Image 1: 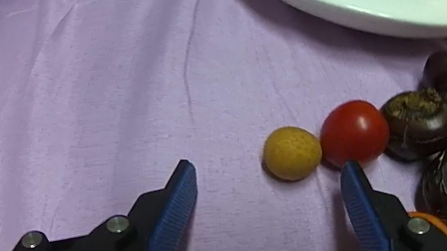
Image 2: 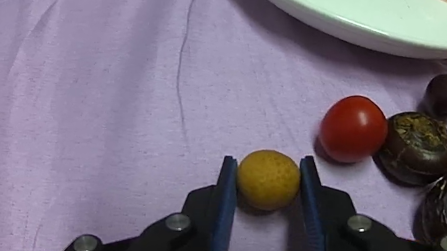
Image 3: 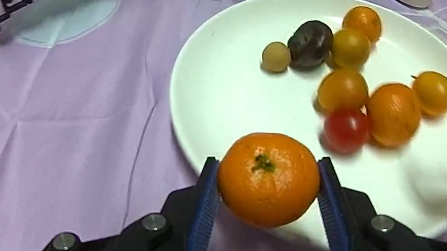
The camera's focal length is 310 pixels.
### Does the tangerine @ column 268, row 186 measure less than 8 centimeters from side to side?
Yes.

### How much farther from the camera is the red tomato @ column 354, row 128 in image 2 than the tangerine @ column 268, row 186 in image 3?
2.9 centimeters.

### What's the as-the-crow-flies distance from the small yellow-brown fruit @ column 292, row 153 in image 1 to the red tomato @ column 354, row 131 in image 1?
2.8 centimeters.

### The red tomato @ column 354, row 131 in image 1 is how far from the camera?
12.7 centimeters.

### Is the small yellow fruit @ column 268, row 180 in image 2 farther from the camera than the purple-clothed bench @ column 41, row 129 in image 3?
No.

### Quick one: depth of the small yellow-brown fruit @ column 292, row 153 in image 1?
12.6 centimeters.

